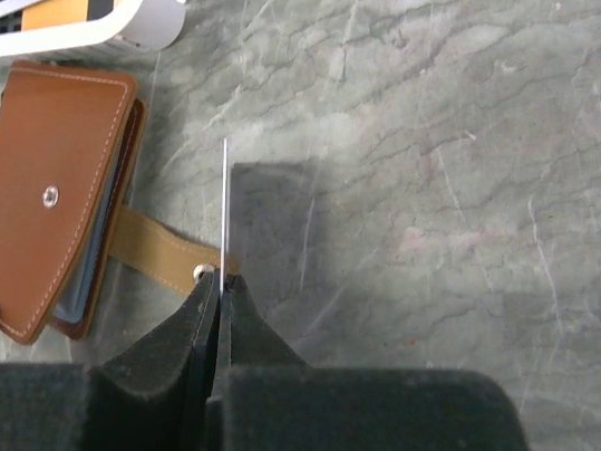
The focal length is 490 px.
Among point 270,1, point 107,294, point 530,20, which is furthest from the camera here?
point 107,294

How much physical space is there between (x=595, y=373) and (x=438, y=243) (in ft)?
0.18

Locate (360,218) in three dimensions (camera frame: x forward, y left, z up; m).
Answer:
(0.163, -0.019, 0.002)

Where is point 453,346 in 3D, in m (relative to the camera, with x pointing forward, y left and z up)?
(0.154, -0.046, -0.037)

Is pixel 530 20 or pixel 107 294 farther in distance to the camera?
pixel 107 294

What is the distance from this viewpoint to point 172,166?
18.5 cm

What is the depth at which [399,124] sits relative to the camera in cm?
16.0

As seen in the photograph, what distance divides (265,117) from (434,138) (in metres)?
0.06

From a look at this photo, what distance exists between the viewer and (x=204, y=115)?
7.14 inches

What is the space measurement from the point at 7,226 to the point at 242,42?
0.382ft

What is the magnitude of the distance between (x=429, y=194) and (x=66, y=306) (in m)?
0.14

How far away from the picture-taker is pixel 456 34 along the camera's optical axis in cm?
15.5

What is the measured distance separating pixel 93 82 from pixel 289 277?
4.08 inches

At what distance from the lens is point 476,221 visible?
15.2 cm

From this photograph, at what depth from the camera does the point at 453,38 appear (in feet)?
0.51

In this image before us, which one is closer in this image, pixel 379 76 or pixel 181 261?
pixel 379 76

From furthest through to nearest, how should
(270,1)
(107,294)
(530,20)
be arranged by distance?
(107,294) > (270,1) > (530,20)

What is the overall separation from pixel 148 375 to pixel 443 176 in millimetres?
114

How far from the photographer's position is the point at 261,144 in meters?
0.17

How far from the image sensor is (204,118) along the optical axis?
0.595 feet

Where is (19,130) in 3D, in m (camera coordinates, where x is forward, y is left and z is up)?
(0.186, 0.115, 0.039)

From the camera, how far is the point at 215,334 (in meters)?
0.10
